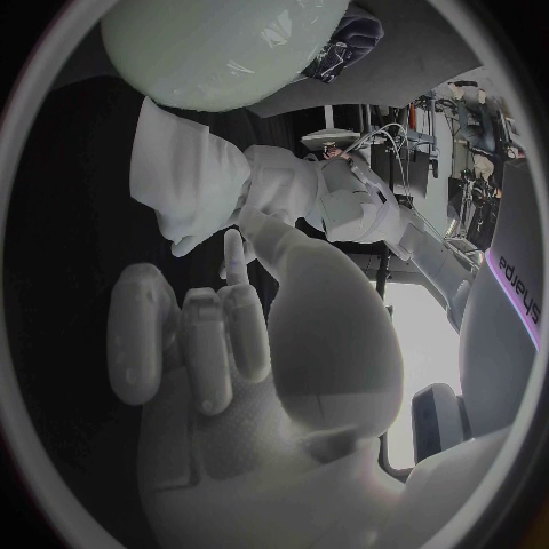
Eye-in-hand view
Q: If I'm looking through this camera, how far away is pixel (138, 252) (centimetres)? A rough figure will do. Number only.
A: 42
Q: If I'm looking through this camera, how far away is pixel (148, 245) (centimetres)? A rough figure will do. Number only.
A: 46
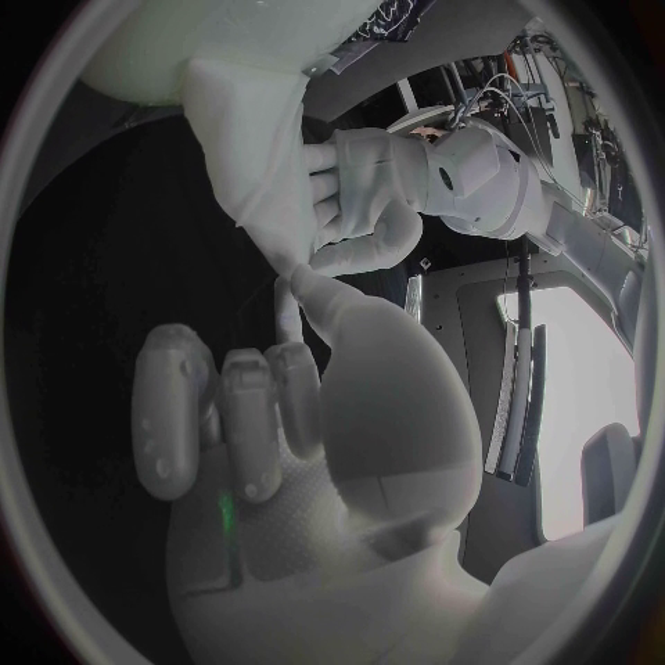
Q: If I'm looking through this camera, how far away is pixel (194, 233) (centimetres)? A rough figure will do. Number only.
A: 43
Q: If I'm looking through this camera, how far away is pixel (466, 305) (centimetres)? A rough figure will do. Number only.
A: 197
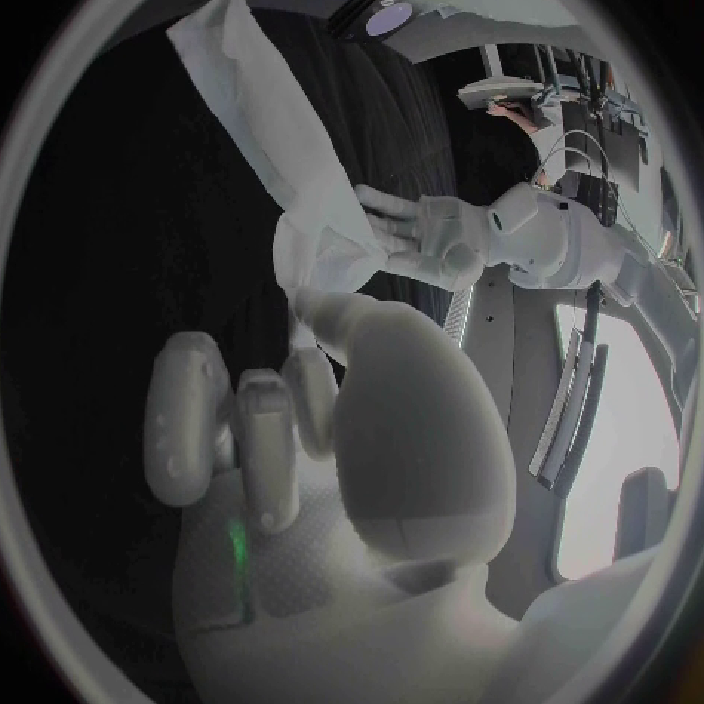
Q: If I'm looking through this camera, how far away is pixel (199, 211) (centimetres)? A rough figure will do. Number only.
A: 31
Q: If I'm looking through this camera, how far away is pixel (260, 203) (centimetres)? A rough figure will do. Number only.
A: 41
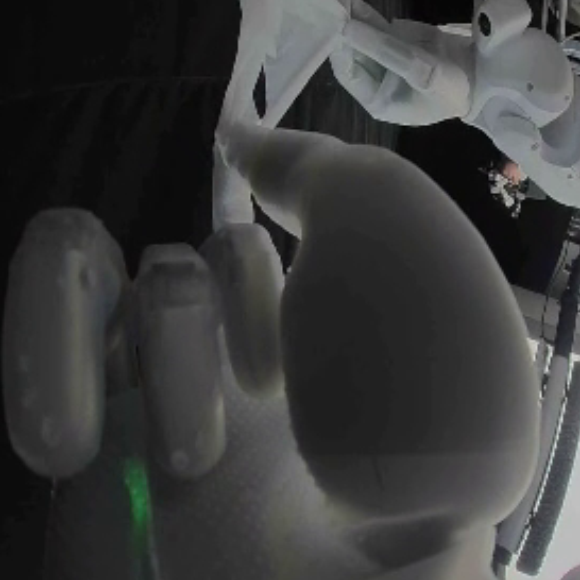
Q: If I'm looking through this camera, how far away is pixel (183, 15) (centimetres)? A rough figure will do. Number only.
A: 38
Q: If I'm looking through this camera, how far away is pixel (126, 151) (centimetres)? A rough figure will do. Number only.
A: 40
